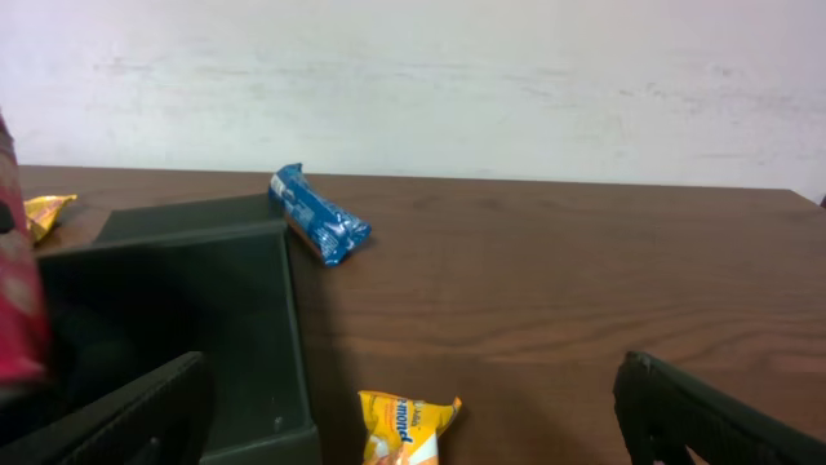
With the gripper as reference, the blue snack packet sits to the left.
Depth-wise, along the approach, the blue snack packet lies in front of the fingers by 31.2 centimeters.
